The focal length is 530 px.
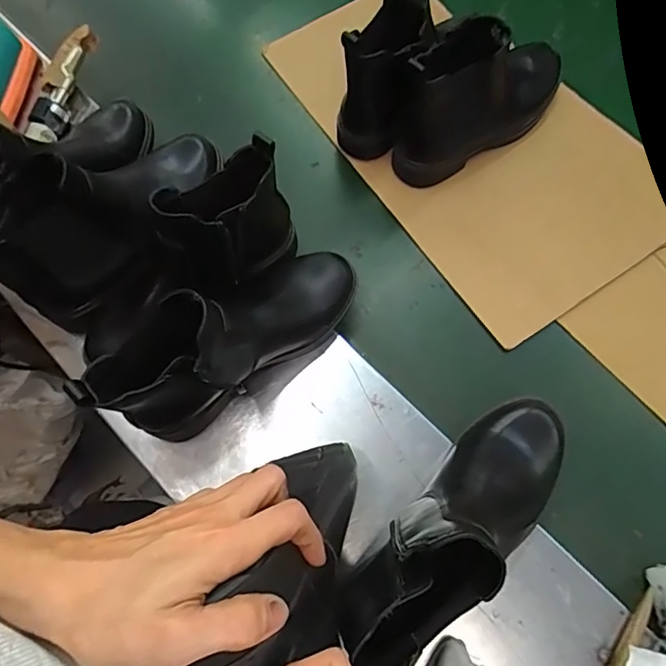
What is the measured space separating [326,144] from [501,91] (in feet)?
0.702

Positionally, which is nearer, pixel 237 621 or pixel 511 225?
pixel 237 621

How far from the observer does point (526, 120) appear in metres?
0.645

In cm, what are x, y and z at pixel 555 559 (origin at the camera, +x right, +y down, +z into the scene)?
(19.9, 20.3, 47.0)

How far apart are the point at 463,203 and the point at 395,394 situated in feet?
0.884

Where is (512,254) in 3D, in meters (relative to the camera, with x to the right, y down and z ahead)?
(0.212, -0.093, 0.620)

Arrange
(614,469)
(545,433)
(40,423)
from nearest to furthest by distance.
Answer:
(545,433)
(614,469)
(40,423)

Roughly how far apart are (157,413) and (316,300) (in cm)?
17.8

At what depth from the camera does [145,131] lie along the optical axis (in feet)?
1.979

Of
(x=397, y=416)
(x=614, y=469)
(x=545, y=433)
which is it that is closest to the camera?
(x=545, y=433)

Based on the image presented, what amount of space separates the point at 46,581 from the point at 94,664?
4.1cm

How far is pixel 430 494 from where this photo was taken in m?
0.418

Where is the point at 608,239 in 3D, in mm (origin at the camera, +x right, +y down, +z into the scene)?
(323, -110, 617)

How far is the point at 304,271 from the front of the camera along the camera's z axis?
52.3 centimetres

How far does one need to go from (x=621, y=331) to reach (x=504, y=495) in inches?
9.85

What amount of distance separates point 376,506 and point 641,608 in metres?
0.240

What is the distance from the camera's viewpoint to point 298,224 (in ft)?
2.141

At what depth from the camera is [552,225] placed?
62.9cm

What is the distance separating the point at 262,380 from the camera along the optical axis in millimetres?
537

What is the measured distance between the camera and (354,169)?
66.4cm

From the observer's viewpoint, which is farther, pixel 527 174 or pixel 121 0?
pixel 121 0

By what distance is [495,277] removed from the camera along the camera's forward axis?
610mm

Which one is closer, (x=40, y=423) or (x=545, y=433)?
(x=545, y=433)
